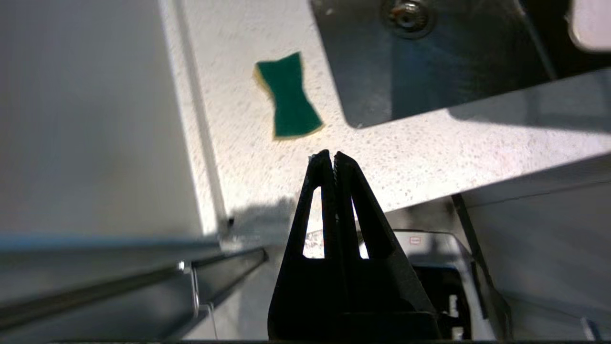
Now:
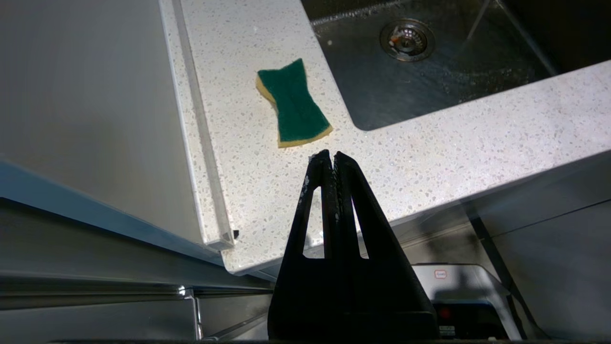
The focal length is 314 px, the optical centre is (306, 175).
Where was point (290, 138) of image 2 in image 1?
[285, 132]
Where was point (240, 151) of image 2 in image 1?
[237, 141]
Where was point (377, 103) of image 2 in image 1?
[371, 81]
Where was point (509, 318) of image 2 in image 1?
[470, 281]
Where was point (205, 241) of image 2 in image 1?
[204, 232]
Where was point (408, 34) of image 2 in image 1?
[411, 8]
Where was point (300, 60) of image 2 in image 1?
[297, 53]
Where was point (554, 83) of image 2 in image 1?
[537, 92]
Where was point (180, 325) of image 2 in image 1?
[179, 296]
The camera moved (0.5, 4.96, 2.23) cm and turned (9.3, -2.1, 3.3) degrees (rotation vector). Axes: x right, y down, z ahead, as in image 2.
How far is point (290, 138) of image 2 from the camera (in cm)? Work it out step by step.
Same point in image 1: (285, 132)
Lens distortion: small
With the camera's turn undone = (285, 132) rotated by (-9.3, 2.1, -3.3) degrees = (296, 184)
Disparity in y = 184 − 138 = 46 px
Pixels from centre = 184 − 175 = 9 px
Depth = (focal length × move down − pixels from centre × move ahead) ÷ disparity = (314 × 4.96 − 9 × 2.23) ÷ 46 = (1557.44 − 20.07) ÷ 46 = 1537.37 ÷ 46 = 33.4 cm
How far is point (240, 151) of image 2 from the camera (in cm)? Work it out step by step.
Same point in image 1: (237, 141)
Lens distortion: small
With the camera's turn undone = (237, 141) rotated by (-9.3, 2.1, -3.3) degrees = (249, 196)
Disparity in y = 196 − 151 = 45 px
Pixels from centre = 196 − 175 = 21 px
Depth = (focal length × move down − pixels from centre × move ahead) ÷ disparity = (314 × 4.96 − 21 × 2.23) ÷ 45 = (1557.44 − 46.83) ÷ 45 = 1510.61 ÷ 45 = 33.6 cm
